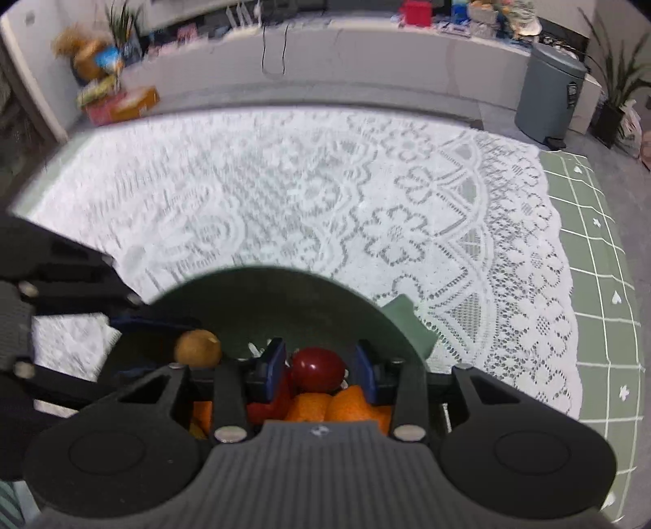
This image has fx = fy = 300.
(1) how far is the surface at (x=286, y=186) from the long white counter at pixel (x=366, y=56) in real life
I need it in m.
Solution: about 1.228 m
(2) Along the viewing direction, how far away is the glossy red fruit at pixel (x=317, y=368), in m?
Solution: about 0.179 m
(3) So how far away from us is the long white counter at pixel (x=366, y=56) in this picture, in m?
Solution: about 1.124 m
(4) What's nearer the camera in this picture, the surface at (x=570, y=300) or the surface at (x=143, y=82)?
Solution: the surface at (x=570, y=300)
